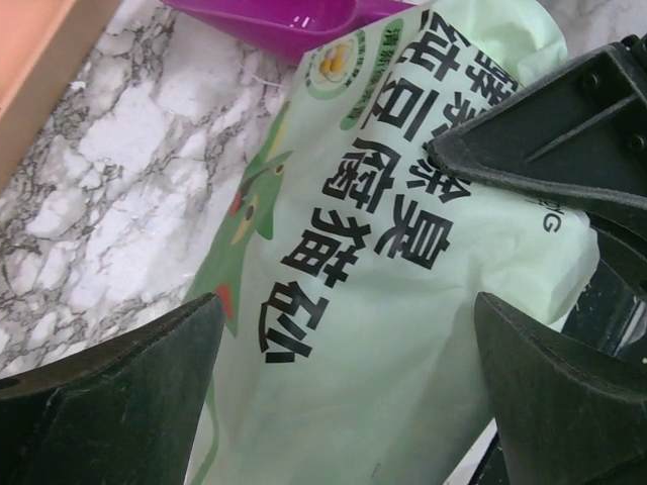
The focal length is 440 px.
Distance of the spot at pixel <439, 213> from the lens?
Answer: 14.9 centimetres
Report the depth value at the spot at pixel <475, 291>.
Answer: 14.5 centimetres
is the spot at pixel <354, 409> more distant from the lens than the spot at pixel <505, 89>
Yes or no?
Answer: No
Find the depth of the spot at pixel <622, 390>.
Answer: 6.3 centimetres
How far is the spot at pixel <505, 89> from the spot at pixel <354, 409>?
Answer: 13.5 centimetres
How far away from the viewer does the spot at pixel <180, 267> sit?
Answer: 31.1 centimetres
